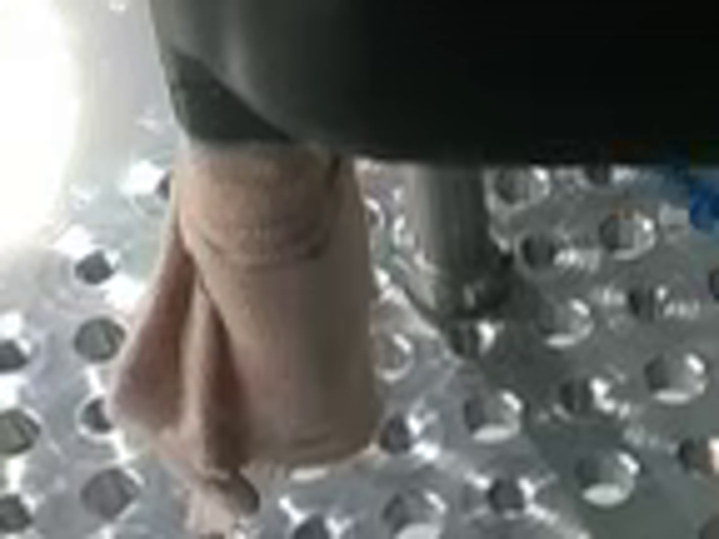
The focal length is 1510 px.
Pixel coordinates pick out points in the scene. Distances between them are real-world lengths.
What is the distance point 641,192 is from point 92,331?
0.091m

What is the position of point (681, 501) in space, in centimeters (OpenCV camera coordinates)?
(4.6, 3.3, 21.3)

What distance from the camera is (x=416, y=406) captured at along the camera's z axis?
0.228 meters

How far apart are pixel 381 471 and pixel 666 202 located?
2.62 inches

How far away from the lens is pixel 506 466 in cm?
22.0

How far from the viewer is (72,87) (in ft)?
0.906

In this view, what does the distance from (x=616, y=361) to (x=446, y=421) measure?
0.028m

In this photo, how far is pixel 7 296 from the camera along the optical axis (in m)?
0.249

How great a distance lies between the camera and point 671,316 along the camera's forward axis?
9.13 inches

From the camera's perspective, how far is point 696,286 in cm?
23.5

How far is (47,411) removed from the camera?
235 millimetres

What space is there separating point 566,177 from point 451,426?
51mm

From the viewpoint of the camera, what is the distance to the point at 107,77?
0.276 metres

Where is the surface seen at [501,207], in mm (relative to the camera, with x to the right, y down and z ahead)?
(23, -10, 249)

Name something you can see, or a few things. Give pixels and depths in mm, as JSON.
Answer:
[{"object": "thin post", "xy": [456, 242], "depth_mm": 230}]
